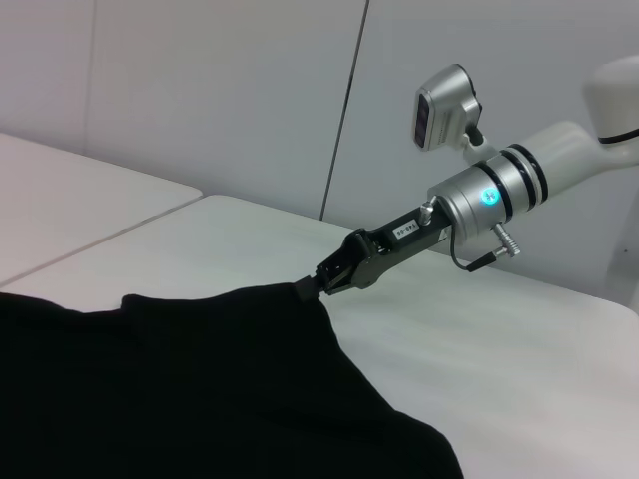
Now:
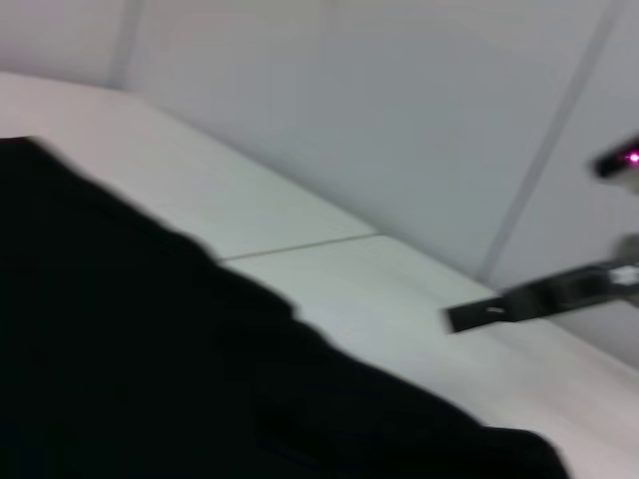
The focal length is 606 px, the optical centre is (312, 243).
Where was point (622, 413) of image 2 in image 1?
[473, 318]
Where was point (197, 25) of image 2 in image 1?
out of view
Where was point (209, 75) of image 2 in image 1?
out of view
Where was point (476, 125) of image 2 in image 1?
[267, 54]
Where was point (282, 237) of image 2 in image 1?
[75, 234]
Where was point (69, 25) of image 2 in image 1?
out of view
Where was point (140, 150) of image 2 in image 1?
out of view
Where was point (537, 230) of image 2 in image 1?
[356, 152]
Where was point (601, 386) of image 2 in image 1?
[448, 295]
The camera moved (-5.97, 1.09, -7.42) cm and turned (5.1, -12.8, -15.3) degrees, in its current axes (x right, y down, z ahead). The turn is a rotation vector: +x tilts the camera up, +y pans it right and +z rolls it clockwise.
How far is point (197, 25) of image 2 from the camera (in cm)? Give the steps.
In image 1: out of view, so can't triangulate
Estimated depth ~ 110.0 cm
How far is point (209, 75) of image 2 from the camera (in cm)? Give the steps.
In image 1: out of view, so can't triangulate
Estimated depth ~ 110.5 cm
